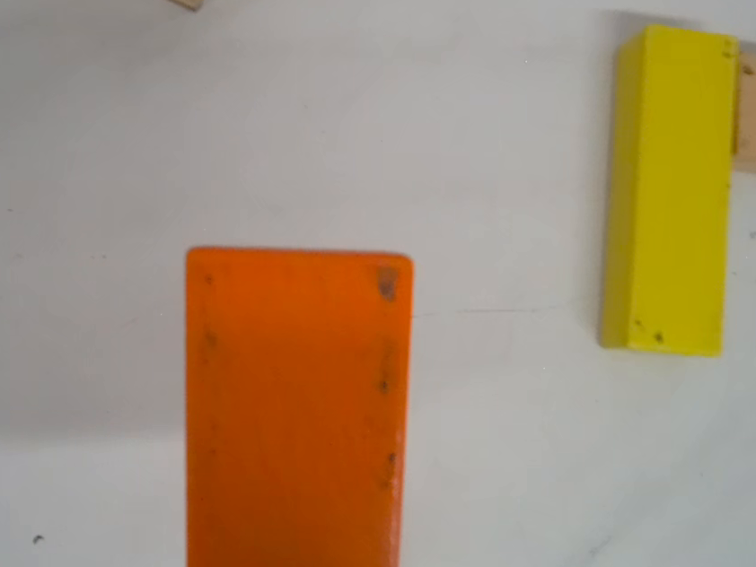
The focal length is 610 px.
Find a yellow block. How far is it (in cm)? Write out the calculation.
Location: (665, 261)
Opposite edges: (660, 351), (679, 29)
Size in the image = √((679 − 660)² + (351 − 29)²) = 323 px
True size ≈ 8.7 cm
Depth = focal length × true size ÷ size in the image = 610 × 8.7 ÷ 323 = 16.4 cm
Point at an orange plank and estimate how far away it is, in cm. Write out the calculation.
Location: (300, 320)
Opposite edges: (188, 566), (396, 566)
Size in the image = 396 − 188 = 208 px
True size ≈ 2.7 cm
Depth = focal length × true size ÷ size in the image = 610 × 2.7 ÷ 208 = 7.9 cm
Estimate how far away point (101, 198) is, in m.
0.176
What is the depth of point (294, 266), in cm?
7.2
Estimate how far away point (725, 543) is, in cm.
18.7
